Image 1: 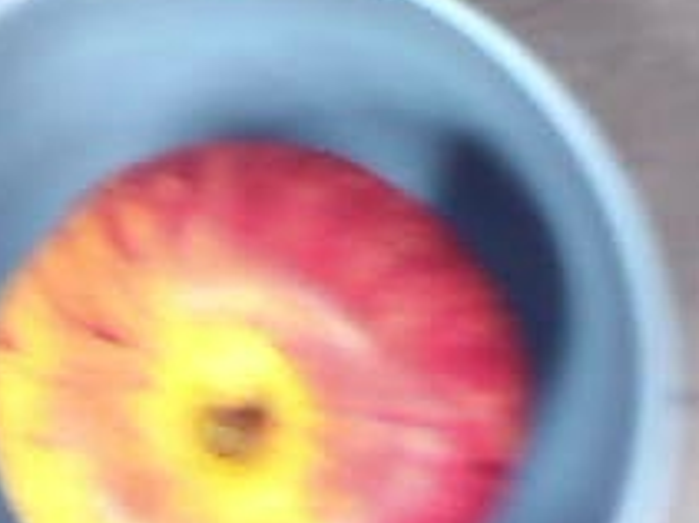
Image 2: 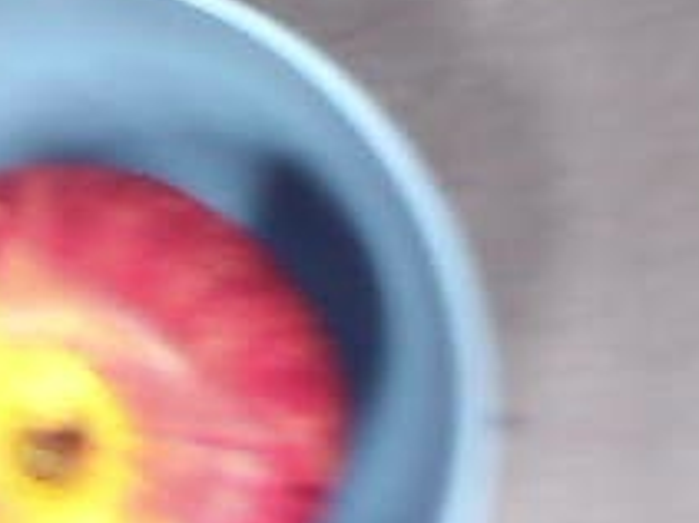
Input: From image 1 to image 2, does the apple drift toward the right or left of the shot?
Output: Left.
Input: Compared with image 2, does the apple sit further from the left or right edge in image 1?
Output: Left.
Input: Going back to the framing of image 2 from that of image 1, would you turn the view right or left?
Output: Right.
